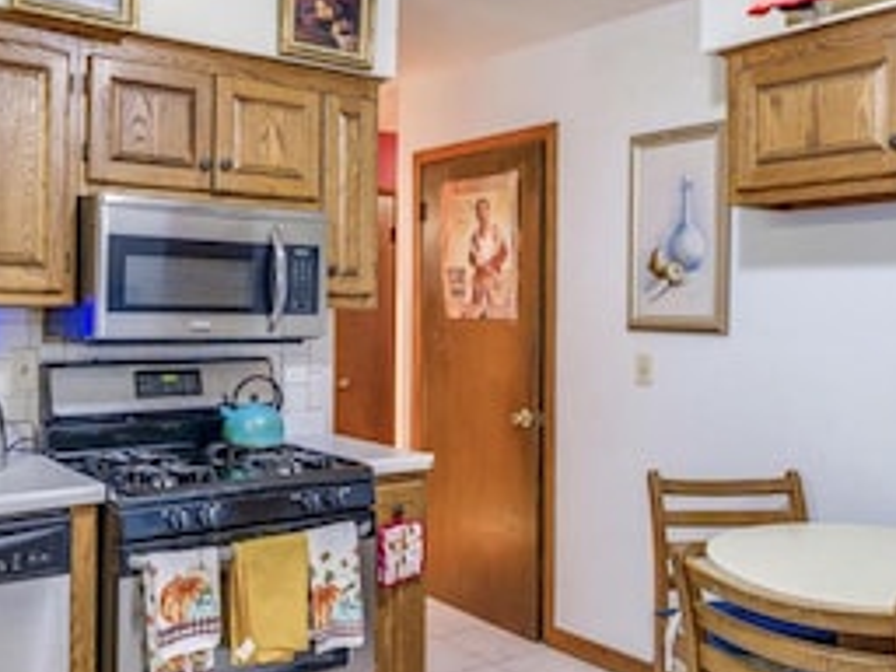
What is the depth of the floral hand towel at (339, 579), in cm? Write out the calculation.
Edge pixels: (334, 522), (340, 649)
Real span ≈ 33.0 cm
Apparent span = √((340 − 334)² + (649 − 522)²) = 127 px
Focal length ≈ 950 px
Distance from the camera = focal length × real span ÷ apparent span = 950 × 33.0 ÷ 127 = 246.9 cm
